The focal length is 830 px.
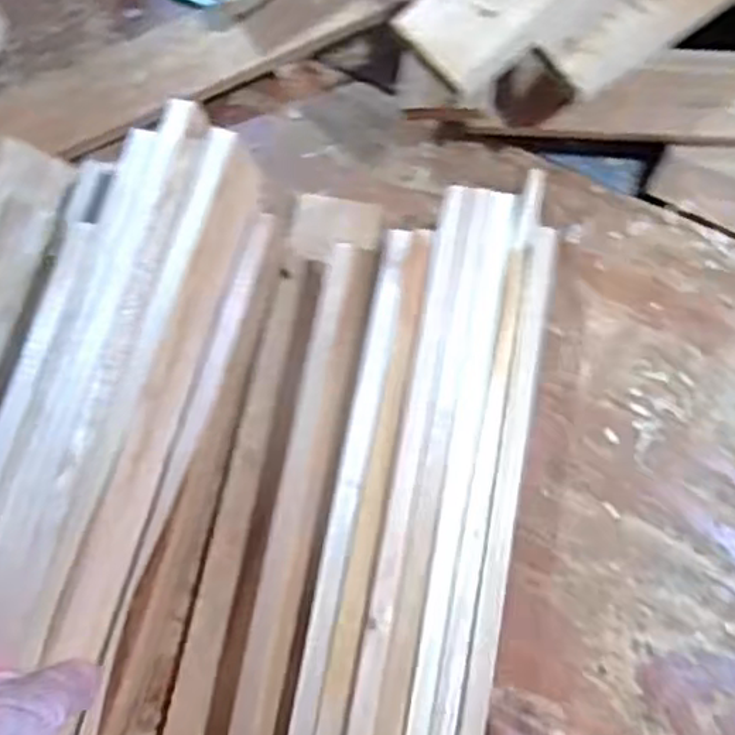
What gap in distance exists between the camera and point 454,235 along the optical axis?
543 millimetres

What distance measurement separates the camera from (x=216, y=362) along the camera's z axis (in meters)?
0.54

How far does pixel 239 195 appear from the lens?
0.52 m

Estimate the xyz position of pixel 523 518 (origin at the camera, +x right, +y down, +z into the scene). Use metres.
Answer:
(0.108, 0.105, 0.562)

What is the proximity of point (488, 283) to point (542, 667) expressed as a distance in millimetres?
255

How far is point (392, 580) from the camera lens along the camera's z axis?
499 mm

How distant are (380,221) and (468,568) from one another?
258 mm

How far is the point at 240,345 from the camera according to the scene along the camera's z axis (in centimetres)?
57.8

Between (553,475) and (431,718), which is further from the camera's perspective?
(553,475)

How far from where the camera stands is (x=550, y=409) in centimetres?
57.7

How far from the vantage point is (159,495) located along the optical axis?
51.8 centimetres

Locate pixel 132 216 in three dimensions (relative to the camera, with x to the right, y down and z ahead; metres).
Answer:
(-0.135, -0.085, 0.485)

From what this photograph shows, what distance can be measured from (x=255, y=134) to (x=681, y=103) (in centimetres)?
30.3

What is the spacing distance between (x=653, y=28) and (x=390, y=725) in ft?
1.51

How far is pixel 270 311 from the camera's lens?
0.59 metres

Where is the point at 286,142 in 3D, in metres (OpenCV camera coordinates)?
(-0.060, -0.165, 0.627)

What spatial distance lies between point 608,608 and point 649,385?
6.12 inches

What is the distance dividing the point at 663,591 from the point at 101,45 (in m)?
0.57

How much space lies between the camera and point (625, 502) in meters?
0.56
